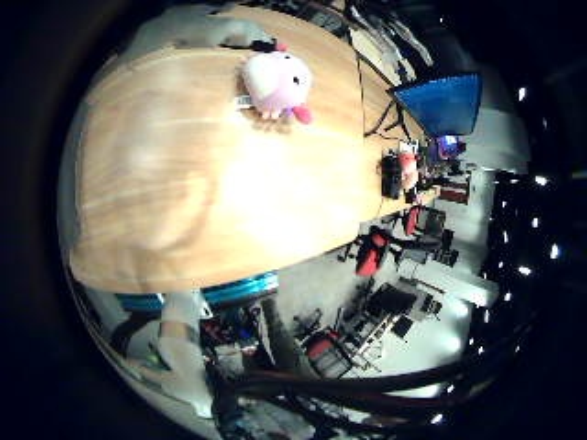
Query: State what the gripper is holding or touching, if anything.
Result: The gripper doesn't appear to be holding anything.
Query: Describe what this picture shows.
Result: A fisheye view of a cluttered indoor workspace shows a pale pink plush toy on a wooden table, with a monitor, red chairs and other desks beyond it.
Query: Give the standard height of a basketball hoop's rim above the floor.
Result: 10 feet (about 3.05 metres)
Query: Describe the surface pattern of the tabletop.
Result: light wood grain
Query: Work out how far the light wooden table located at (202, 182) is from the camera's viewpoint. In mm, please. A rough figure will do. Digits only.
Result: 198
